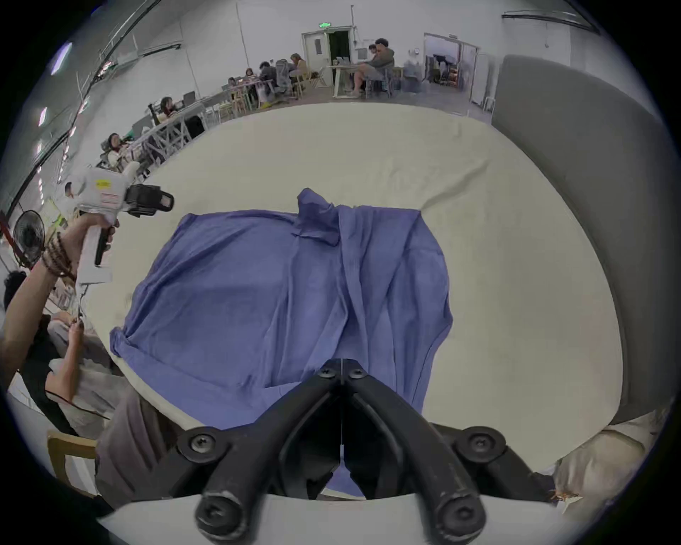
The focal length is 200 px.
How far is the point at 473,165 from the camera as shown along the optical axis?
0.43 meters

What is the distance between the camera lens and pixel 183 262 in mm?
302

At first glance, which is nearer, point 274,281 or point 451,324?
point 451,324

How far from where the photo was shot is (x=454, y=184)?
378mm

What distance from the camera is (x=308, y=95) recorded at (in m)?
3.68

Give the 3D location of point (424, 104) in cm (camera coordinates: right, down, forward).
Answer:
(170.7, -343.0, 292.8)

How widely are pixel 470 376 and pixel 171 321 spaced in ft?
1.41

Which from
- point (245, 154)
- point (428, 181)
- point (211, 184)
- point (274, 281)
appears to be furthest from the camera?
point (245, 154)

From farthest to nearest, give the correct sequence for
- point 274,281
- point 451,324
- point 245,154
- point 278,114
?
point 278,114, point 245,154, point 274,281, point 451,324

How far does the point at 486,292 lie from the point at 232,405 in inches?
14.23

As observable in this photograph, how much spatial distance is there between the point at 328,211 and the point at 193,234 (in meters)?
0.30

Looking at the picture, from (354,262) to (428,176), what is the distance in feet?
1.00

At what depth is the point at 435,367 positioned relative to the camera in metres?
0.20

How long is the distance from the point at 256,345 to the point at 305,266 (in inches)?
4.90

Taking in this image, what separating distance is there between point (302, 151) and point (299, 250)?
0.39 m

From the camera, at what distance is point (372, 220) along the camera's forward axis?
0.31 metres

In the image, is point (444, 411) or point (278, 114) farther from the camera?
point (278, 114)

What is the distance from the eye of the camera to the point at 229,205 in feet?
1.30

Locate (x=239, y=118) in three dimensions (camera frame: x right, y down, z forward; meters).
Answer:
(-0.728, -1.114, 1.053)

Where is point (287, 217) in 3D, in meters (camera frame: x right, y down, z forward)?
(-0.094, -0.097, 0.340)

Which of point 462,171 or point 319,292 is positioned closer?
point 319,292

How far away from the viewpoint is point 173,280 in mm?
286

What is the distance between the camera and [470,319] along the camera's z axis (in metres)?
0.22
